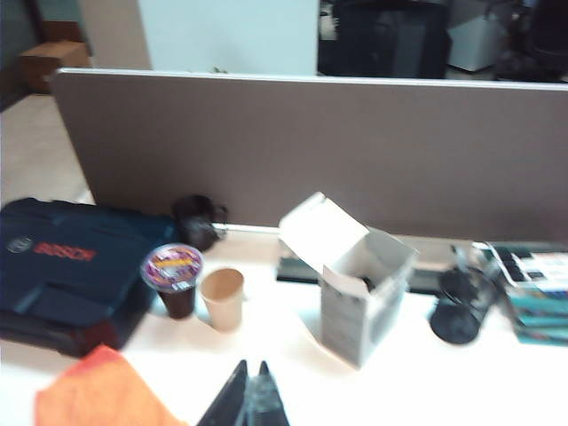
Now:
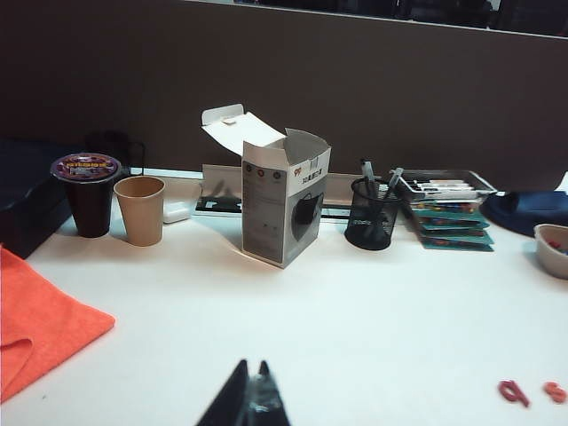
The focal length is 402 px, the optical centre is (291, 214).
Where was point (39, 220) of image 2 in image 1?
[135, 310]
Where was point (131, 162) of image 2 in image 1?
[214, 219]
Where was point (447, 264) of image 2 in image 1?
[544, 371]
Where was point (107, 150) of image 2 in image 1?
[192, 216]
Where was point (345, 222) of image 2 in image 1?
[432, 301]
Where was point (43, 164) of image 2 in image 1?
[135, 249]
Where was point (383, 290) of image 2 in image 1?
[468, 410]
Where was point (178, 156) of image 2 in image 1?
[258, 214]
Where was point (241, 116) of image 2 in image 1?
[320, 206]
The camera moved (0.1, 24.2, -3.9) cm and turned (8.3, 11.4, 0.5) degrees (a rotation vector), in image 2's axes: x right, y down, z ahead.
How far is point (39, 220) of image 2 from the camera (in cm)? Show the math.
Match in image 1: (135, 310)
Lens distortion: small
Corrected for the turn = (135, 310) rotated by (-8.3, -11.4, -0.5) degrees = (24, 391)
Disparity in y = 391 - 220 = 171 px
Pixels from centre = 391 - 214 = 177 px
Depth = (focal length * move down - pixels from centre * move ahead) / disparity = (402 * 24.2 - 177 * (-3.9)) / 171 = (9728.4 - (-690.3)) / 171 = 10418.7 / 171 = 60.9 cm
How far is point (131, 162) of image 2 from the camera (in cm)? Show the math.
Match in image 1: (214, 219)
Lens distortion: small
Corrected for the turn = (214, 219) rotated by (-8.3, -11.4, -0.5) degrees = (125, 281)
Disparity in y = 281 - 162 = 119 px
Pixels from centre = 281 - 214 = 67 px
Depth = (focal length * move down - pixels from centre * move ahead) / disparity = (402 * 24.2 - 67 * (-3.9)) / 119 = (9728.4 - (-261.3)) / 119 = 9989.7 / 119 = 83.9 cm
